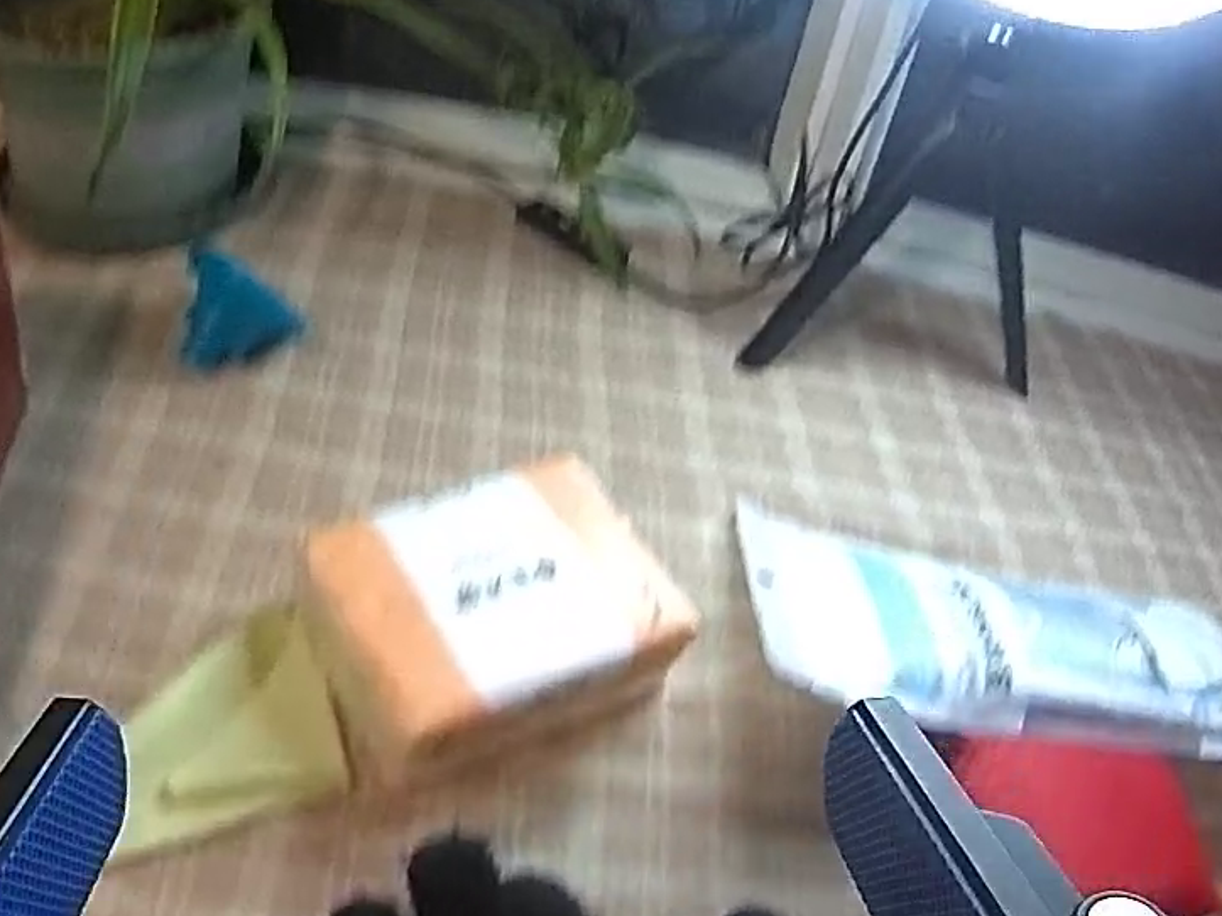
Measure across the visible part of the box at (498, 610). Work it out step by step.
Physical span: about 8.7 cm
Endpoints: (460, 487), (539, 742)
Apparent span = sqrt((539 - 460)^2 + (742 - 487)^2) = 267 px
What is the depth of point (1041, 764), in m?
0.29
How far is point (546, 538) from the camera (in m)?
0.33
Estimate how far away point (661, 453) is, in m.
0.44
